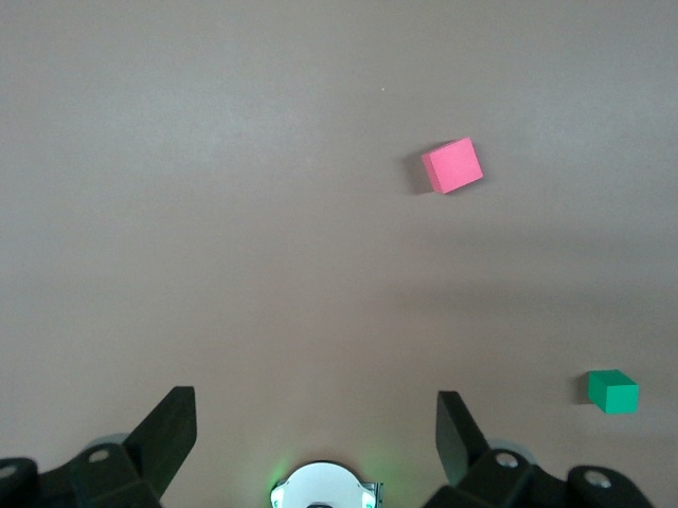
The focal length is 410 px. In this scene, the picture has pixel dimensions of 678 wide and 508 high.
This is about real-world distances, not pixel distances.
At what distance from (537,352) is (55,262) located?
2.655 feet

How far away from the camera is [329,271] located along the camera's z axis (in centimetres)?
66.0

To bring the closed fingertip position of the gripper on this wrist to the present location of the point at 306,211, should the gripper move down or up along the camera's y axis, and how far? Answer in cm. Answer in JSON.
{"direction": "up", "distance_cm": 13.6}

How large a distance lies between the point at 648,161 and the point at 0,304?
1.06 m

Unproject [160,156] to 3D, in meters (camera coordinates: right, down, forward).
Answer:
(-0.279, -0.157, 0.626)

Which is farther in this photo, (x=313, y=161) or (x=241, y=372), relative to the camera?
(x=241, y=372)

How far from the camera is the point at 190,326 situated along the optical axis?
683 mm

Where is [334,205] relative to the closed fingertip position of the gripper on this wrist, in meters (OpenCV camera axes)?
(-0.002, -0.144, 0.474)

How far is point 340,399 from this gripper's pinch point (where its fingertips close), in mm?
572

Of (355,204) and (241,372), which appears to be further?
(241,372)

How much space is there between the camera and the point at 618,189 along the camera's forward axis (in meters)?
0.63

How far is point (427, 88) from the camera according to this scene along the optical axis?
601 millimetres

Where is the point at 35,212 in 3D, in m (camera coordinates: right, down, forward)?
(-0.488, -0.074, 0.646)

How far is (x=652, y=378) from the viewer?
0.69 metres

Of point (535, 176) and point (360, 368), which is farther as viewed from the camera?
point (360, 368)

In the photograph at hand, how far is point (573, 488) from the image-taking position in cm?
9.5

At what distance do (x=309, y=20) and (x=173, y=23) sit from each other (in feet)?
0.65

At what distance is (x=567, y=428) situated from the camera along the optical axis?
713mm

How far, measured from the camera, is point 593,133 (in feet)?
2.00

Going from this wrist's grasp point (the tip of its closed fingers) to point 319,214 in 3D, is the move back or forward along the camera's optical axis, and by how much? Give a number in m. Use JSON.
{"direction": "forward", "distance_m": 0.477}

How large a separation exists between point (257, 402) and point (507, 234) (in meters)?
0.50

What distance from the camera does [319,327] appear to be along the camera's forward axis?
0.68m

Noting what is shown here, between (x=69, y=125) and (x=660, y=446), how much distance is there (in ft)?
3.66

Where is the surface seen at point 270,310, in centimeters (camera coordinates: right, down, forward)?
(-11.8, 8.6, 67.5)

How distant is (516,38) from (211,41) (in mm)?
440
